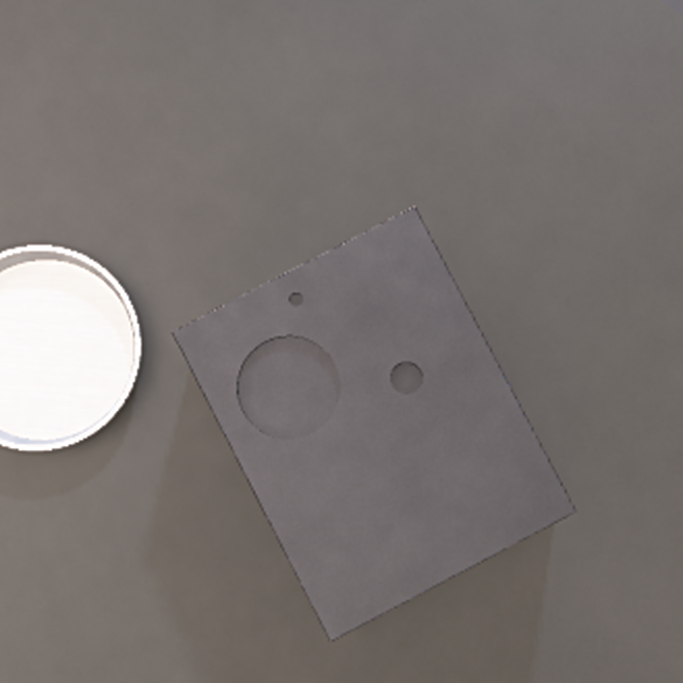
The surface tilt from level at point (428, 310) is 0 degrees.
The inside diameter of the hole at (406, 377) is 0.011 meters.
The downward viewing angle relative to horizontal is 85 degrees.
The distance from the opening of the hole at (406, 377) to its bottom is 0.007 meters.
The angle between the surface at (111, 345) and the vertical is 90 degrees.
